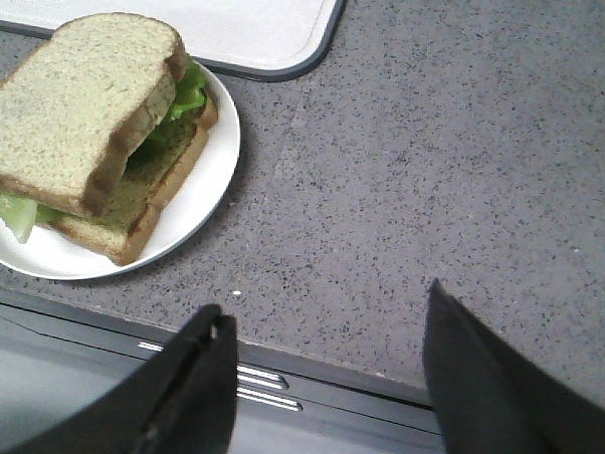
<question>Estimate how much forward motion is left before the fingertips draw even with the plate at pixel <50, 257>. In millimeters, please.</question>
<answer>182</answer>
<question>Could you tell me how far to the left or right the plate at pixel <50, 257> is from the fingers (millimeters)?</question>
<answer>left: 172</answer>
